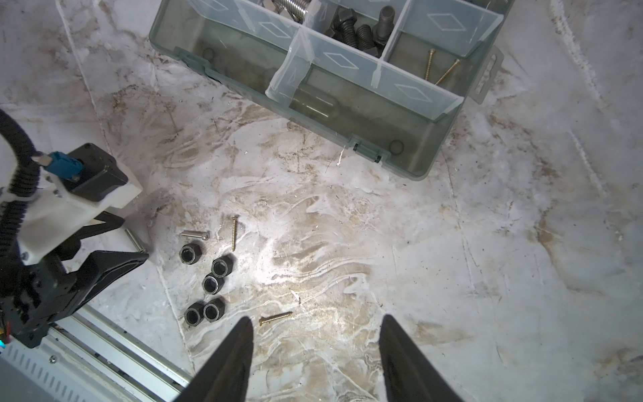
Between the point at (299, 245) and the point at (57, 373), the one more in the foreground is the point at (299, 245).
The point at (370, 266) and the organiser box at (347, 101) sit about 17.0 centimetres from each other.
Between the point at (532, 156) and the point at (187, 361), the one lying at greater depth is the point at (187, 361).
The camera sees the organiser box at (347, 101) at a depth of 24.5 centimetres.
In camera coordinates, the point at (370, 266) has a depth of 24.6 centimetres.
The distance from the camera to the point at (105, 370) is 29.9 centimetres.
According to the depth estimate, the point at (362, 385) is 25.0 centimetres from the camera.
